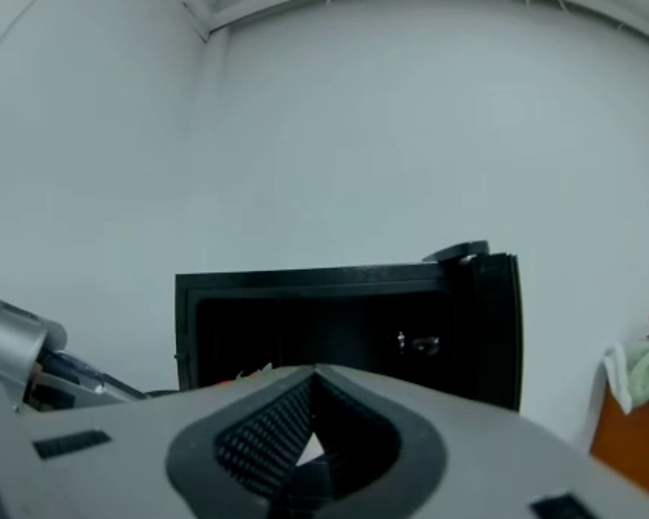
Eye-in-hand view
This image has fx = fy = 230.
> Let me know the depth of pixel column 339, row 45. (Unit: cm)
Its depth is about 92.0 cm.
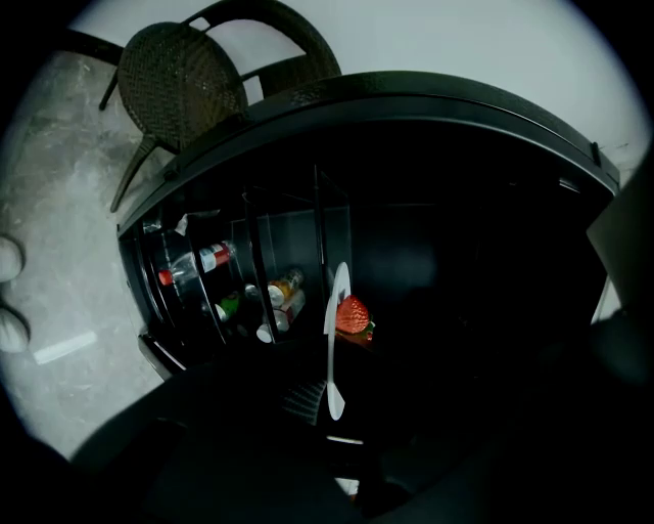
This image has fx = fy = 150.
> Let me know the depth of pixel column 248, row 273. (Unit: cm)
Its depth is about 46.2 cm.
